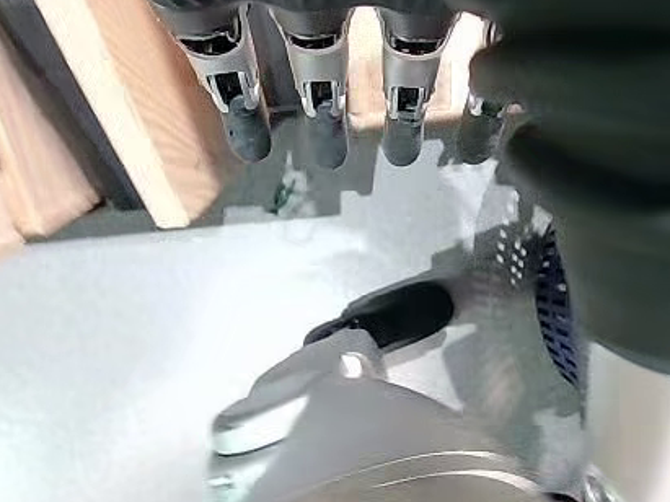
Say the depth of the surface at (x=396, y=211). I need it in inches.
25.3in
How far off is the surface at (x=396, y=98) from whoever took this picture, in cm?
15.2cm
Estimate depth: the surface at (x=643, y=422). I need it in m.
0.060m
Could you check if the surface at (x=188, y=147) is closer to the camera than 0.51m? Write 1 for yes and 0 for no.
1
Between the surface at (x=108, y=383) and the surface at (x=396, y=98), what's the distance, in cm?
65.5cm
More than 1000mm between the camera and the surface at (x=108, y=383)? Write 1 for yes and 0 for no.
0
